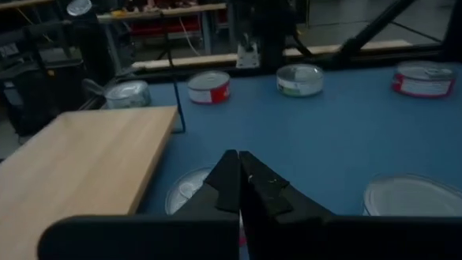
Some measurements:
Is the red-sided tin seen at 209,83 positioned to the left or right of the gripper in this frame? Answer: left
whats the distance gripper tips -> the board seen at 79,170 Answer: 0.241m
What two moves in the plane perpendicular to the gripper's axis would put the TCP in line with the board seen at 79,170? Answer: 0.165m to the left / 0.093m down
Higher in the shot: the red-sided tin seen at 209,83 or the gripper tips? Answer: the red-sided tin seen at 209,83
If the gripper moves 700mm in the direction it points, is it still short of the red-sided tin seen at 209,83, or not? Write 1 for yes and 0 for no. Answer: 0
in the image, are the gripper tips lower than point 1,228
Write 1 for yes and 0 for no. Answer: 0
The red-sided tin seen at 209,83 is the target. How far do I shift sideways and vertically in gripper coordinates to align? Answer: 0.029m to the left / 0.043m down
